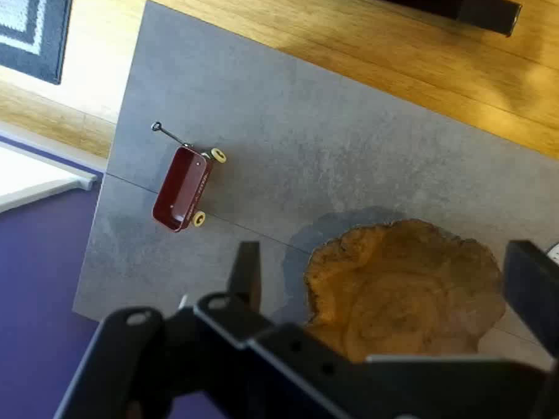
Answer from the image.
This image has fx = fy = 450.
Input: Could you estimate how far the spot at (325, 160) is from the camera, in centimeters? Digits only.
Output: 55.3
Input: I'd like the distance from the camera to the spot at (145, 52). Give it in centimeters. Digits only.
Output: 55.2
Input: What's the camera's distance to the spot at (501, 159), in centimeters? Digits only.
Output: 51.9
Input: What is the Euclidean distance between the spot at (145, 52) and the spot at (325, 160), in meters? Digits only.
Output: 0.253
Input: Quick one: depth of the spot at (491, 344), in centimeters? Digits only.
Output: 58.2
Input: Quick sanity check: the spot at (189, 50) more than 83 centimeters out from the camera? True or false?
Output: false
